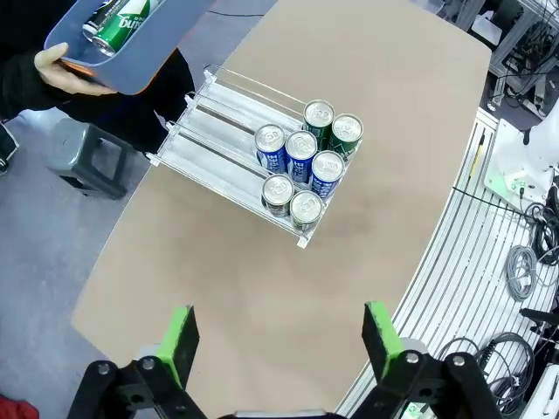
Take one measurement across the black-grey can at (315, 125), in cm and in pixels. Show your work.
True span: about 4.5 cm
Opposite edges: (303, 125), (330, 125)
Span in the image = 330 - 303 = 27 px
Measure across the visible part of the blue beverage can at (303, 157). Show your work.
True span: about 3.9 cm
Opposite edges: (287, 157), (312, 157)
Span in the image = 312 - 287 = 25 px
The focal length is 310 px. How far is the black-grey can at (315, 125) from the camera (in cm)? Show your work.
Depth = focal length * true span / span in the image = 310 * 4.5 / 27 = 51.7 cm
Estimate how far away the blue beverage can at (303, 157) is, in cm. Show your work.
Depth = focal length * true span / span in the image = 310 * 3.9 / 25 = 48.4 cm
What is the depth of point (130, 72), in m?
0.35
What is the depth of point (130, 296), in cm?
59.7
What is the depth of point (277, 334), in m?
0.57
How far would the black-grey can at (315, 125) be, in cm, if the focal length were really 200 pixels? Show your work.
Depth = focal length * true span / span in the image = 200 * 4.5 / 27 = 33.3 cm
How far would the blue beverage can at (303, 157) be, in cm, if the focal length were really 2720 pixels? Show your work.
Depth = focal length * true span / span in the image = 2720 * 3.9 / 25 = 424.3 cm
